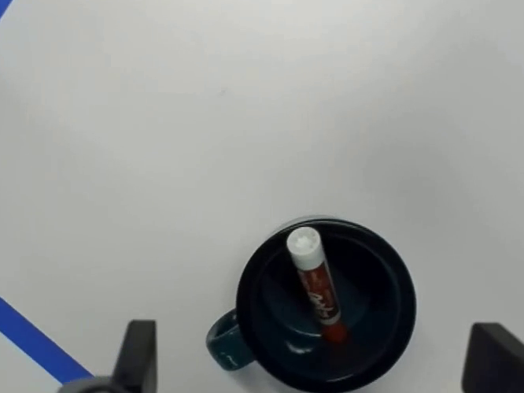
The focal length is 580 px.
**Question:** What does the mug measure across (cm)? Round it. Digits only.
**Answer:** 10

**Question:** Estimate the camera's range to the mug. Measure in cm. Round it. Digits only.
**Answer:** 36

